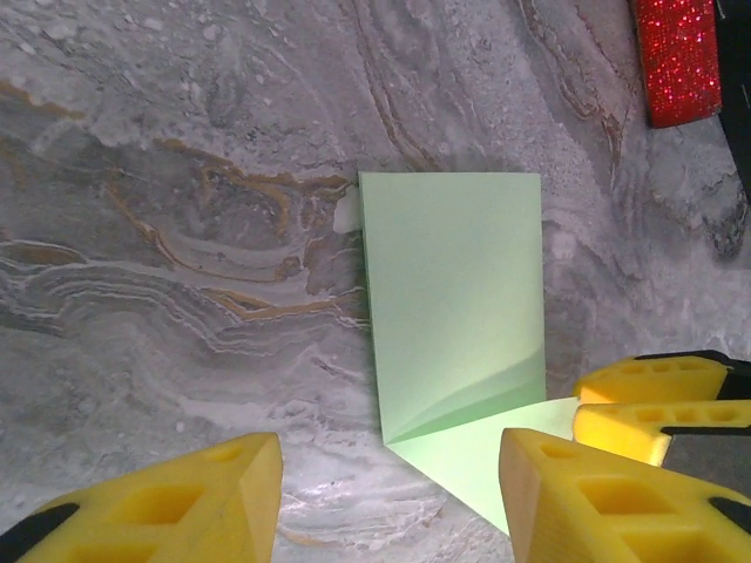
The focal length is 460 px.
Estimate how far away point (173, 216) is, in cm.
13.0
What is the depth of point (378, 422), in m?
0.172
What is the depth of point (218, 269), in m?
0.137
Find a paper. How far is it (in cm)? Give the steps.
Position in the image: (452, 239)
Edge pixels: (455, 174), (489, 520)
Apparent span = √((489 - 455)² + (520 - 174)²) = 348 px
Actual span ≈ 15.4 cm
Distance from the camera = focal length · actual span / apparent span = 460 · 15.4 / 348 = 20.4 cm
